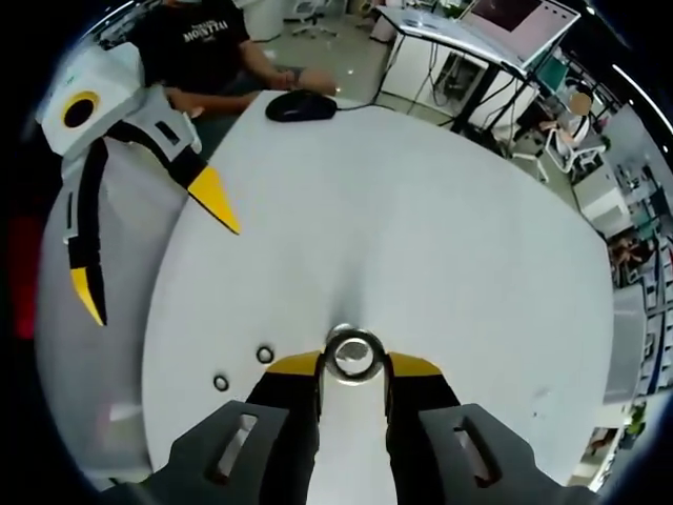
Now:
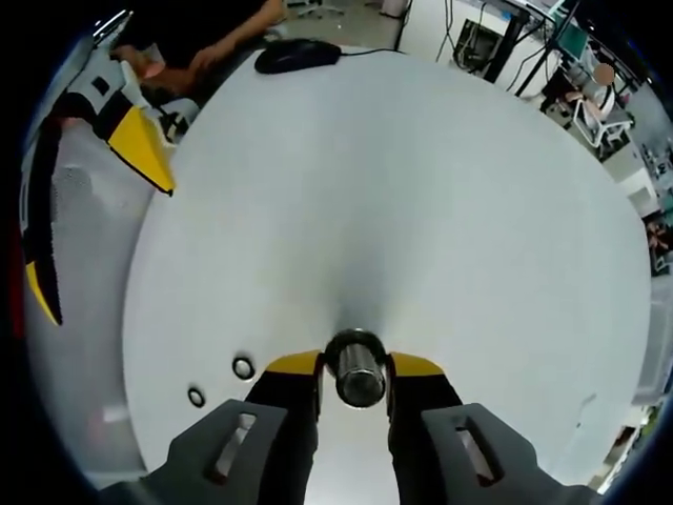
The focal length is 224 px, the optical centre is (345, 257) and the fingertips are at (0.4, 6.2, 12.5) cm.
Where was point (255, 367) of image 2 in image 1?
[273, 355]
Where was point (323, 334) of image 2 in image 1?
[325, 332]
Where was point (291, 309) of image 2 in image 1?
[302, 313]
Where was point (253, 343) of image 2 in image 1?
[271, 337]
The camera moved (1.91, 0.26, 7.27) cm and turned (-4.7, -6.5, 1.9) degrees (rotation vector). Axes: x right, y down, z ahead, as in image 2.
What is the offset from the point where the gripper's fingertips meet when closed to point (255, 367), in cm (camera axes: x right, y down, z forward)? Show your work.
Match in image 1: (273, 355)
Lens distortion: too large to triangulate
Depth ≈ 13.2 cm
Right of the camera ≈ -6.2 cm
Down from the camera ≈ 7.6 cm
From the fingertips = (right, down, depth) - fingertips = (-6.2, 7.6, 13.2) - (0.4, 6.2, 12.5) = (-6.6, 1.4, 0.7) cm
Would closing now pinch that exact spot? no
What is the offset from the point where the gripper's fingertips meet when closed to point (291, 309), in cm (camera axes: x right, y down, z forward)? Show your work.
Match in image 1: (302, 313)
Lens distortion: small
Without the rotation = (302, 313) rotated by (4.7, 6.5, -1.9) degrees = (330, 294)
Shift in x = 330 - 291 = 39 px
Pixels from centre = 330 - 345 = -15 px
Depth = (focal length * move right - pixels from centre * move ahead) / shift = (224 * 1.91 - (-15) * 7.27) / 39 = (427.84 - (-109.05)) / 39 = 536.89 / 39 = 13.8 cm
Right of the camera ≈ -3.4 cm
Down from the camera ≈ 3.4 cm
From the fingertips = (right, down, depth) - fingertips = (-3.4, 3.4, 13.8) - (0.4, 6.2, 12.5) = (-3.8, -2.8, 1.3) cm
Would closing now pinch that exact spot? no
